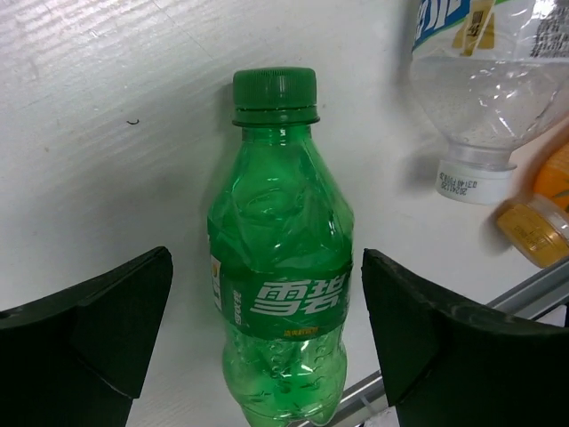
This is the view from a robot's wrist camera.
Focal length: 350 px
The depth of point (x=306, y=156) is 12.9 cm.
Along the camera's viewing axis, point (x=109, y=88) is 13.2 cm out.
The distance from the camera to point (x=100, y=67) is 12.9 cm.
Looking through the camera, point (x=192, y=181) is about 15.7 cm away.
